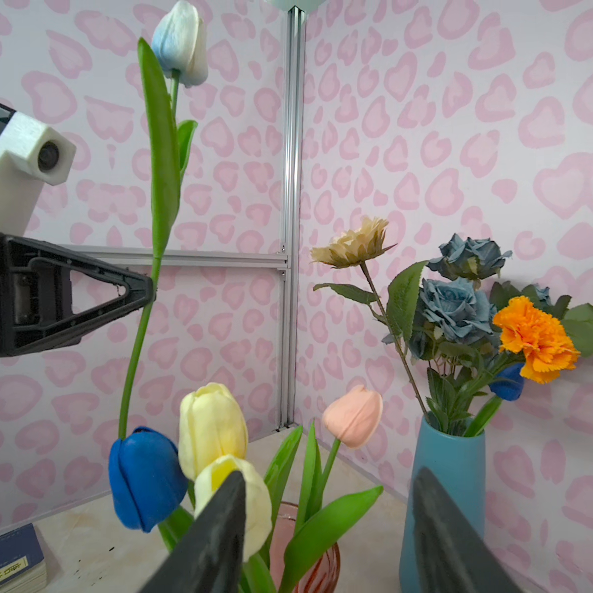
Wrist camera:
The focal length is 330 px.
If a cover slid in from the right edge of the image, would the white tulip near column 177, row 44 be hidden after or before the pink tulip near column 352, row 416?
after
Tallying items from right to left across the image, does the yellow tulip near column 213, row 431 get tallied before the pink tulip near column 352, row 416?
no
